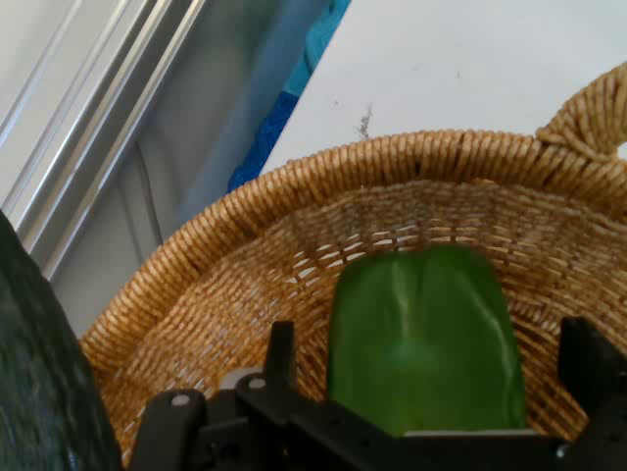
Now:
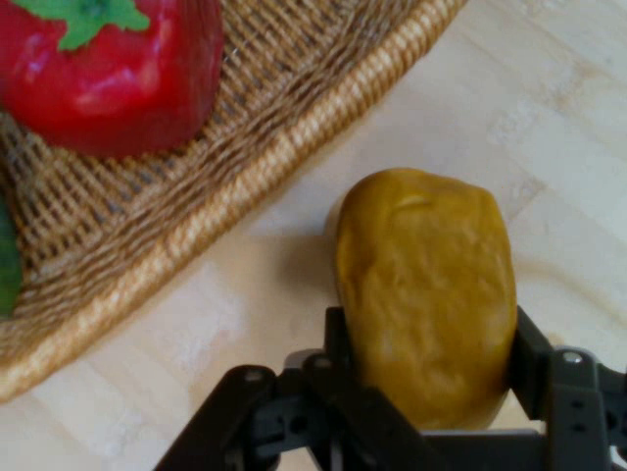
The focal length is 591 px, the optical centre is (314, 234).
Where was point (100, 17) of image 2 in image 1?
out of view
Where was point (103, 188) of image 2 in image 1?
out of view
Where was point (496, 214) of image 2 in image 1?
out of view
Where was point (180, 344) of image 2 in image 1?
out of view
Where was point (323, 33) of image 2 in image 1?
out of view
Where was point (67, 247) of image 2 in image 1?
out of view
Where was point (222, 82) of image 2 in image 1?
out of view
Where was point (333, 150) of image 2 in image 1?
out of view
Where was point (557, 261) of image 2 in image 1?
out of view
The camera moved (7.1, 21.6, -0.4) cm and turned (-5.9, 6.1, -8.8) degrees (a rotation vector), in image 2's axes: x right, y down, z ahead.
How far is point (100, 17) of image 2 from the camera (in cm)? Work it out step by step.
Same point in image 1: out of view, so can't triangulate
Estimated depth ≈ 17.7 cm
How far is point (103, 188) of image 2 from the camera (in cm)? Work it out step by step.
Same point in image 1: out of view, so can't triangulate
Estimated depth ≈ 23.9 cm
